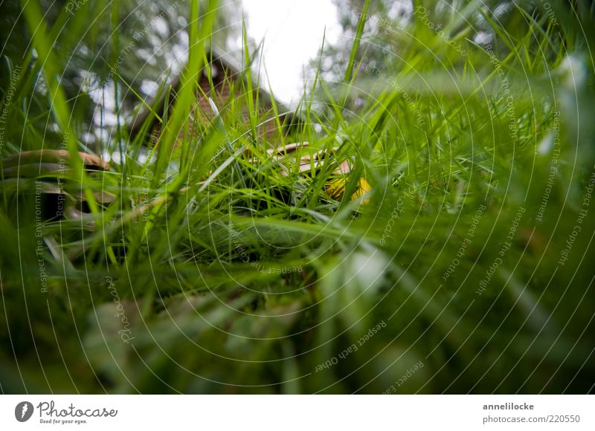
Let me know the depth of the yellow object. Use millimetres. Roughly is fine. Use a full sentence.
The camera's distance to the yellow object comes out to 377 millimeters.
